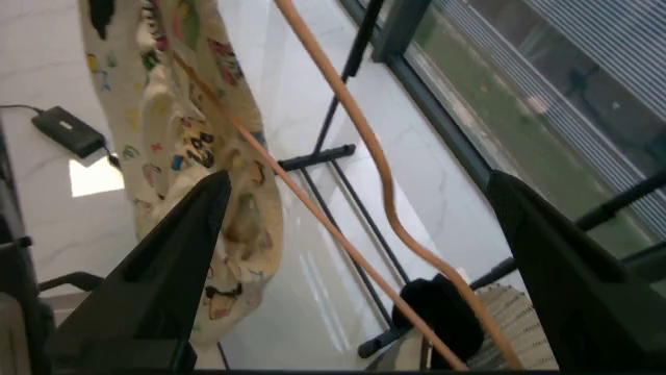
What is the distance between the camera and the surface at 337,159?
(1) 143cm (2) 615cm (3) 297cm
(1) 143cm
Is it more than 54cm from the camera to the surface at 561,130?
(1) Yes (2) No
(1) Yes
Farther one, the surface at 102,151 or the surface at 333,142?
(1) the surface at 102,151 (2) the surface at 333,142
(2) the surface at 333,142
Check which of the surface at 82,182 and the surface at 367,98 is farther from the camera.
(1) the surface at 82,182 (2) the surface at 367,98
(2) the surface at 367,98
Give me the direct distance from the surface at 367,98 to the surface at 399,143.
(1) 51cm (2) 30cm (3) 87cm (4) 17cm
(2) 30cm
